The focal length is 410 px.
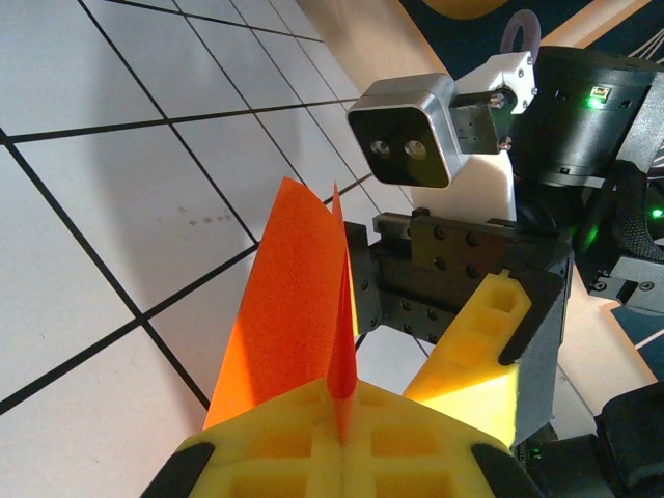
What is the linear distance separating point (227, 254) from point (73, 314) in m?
0.095

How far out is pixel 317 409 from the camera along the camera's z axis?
0.076m

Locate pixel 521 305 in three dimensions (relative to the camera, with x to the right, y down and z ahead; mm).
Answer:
(64, 18, 136)

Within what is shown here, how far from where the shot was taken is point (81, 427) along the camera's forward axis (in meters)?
0.151

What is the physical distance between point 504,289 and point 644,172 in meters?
0.126

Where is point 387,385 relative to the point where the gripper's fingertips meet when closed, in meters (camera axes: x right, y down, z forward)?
(0.041, 0.065, 0.209)

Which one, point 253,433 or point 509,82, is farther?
point 509,82

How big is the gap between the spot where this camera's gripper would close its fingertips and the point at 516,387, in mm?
62

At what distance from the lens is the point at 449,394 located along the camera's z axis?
0.122 m

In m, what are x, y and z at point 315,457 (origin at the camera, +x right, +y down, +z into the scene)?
(-0.002, 0.031, 0.061)

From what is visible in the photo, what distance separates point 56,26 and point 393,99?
21.2cm

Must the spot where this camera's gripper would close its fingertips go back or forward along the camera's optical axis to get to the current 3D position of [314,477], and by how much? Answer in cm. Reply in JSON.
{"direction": "back", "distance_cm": 3.7}

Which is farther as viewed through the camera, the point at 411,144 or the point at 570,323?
the point at 570,323

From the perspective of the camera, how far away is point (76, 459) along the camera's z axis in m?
0.145

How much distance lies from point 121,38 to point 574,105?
27.6cm

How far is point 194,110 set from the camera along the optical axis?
29.2 cm

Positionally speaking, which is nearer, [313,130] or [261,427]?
[261,427]

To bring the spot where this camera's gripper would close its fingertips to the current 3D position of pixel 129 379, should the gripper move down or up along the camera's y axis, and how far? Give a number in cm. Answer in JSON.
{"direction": "down", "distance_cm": 2.0}

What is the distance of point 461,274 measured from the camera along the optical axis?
188mm

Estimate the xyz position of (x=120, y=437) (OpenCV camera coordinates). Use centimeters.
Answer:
(-8.2, 7.3, 15.9)

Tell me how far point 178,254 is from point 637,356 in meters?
0.710

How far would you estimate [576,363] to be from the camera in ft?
2.205

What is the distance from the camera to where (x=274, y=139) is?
0.356 meters

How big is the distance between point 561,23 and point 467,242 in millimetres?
510

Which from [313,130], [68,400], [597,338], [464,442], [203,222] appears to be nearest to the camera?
[464,442]

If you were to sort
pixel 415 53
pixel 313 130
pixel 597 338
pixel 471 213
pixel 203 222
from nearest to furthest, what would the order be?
pixel 471 213 → pixel 203 222 → pixel 313 130 → pixel 415 53 → pixel 597 338

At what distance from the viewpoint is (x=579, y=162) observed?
197mm
